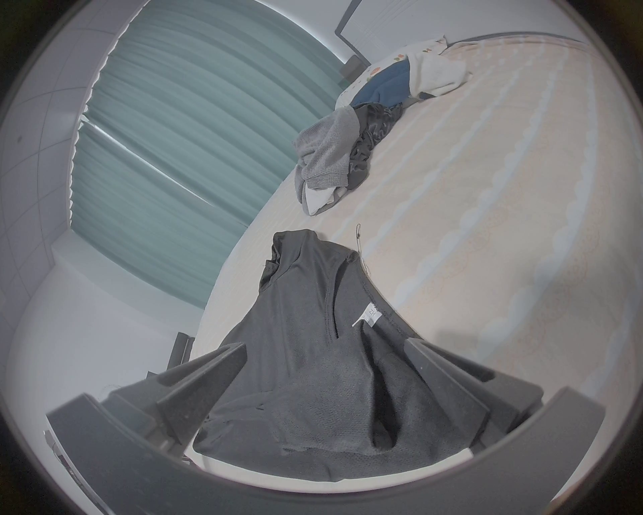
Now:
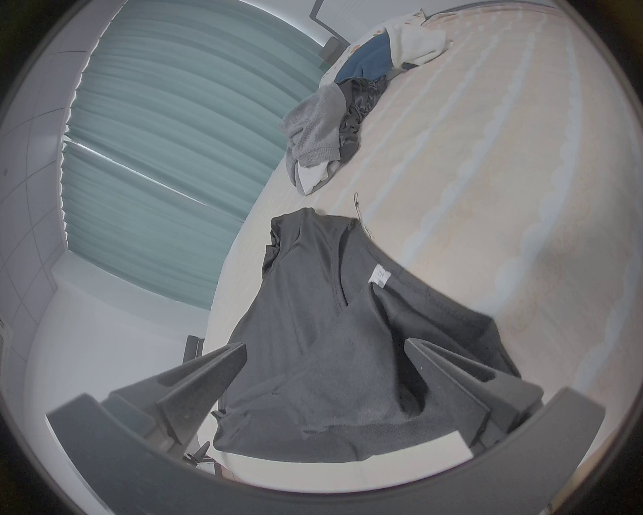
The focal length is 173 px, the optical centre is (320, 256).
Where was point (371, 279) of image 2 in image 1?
[362, 316]
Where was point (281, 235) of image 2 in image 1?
[282, 252]
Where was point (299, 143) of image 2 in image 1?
[309, 165]
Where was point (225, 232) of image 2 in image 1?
[228, 234]
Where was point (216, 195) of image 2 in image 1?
[224, 197]
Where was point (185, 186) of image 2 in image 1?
[193, 184]
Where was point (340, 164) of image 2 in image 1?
[346, 190]
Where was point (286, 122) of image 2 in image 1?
[299, 141]
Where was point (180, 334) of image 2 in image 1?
[171, 330]
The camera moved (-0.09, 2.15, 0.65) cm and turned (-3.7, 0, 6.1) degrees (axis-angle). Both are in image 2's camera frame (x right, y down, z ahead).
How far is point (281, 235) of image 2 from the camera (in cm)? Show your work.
Match in image 1: (282, 252)
Lens distortion: small
Without the rotation = (282, 252) rotated by (3.7, 0, -6.1) degrees = (281, 245)
Disparity in y = 245 - 235 = 10 px
Pixels from centre = 245 - 256 = -11 px
Depth = (focal length · move down - pixels from centre · move ahead) / disparity = (173 · 2.15 - (-11) · 0.65) / 10 = (371.95 - (-7.15)) / 10 = 379.1 / 10 = 37.9 cm
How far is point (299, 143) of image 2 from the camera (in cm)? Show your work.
Match in image 1: (309, 165)
Lens distortion: too large to triangulate
Estimated depth ≈ 27.9 cm
